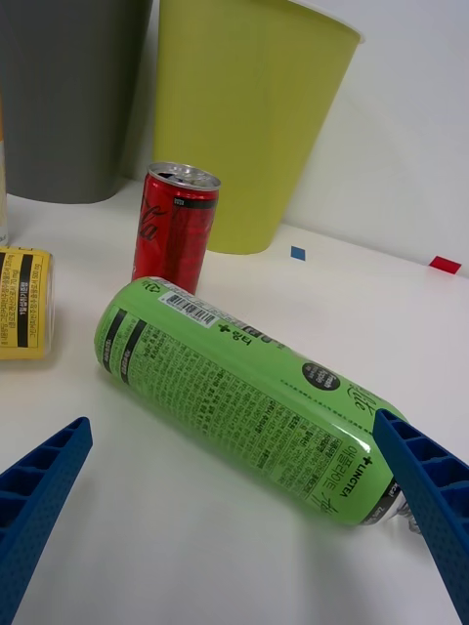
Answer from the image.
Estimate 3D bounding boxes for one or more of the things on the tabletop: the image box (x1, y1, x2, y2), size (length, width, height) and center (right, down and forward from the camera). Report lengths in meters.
1. green beverage can: [95, 278, 408, 524]; [0.166, 0.041, 0.064]; [0.004, 0.049, 0.199] m

